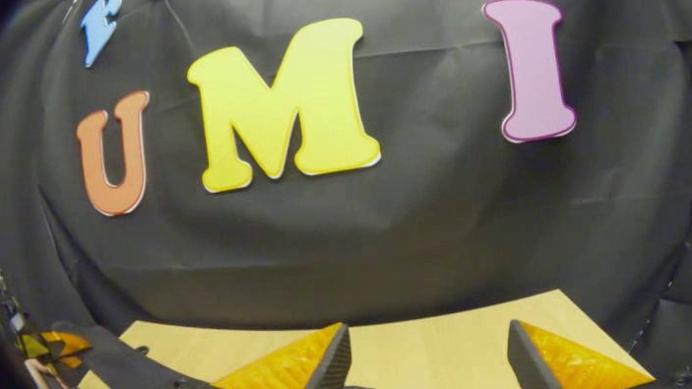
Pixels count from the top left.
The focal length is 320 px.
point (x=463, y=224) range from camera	0.513 m
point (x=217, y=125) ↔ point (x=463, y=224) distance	0.483 m
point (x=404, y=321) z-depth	0.578 m
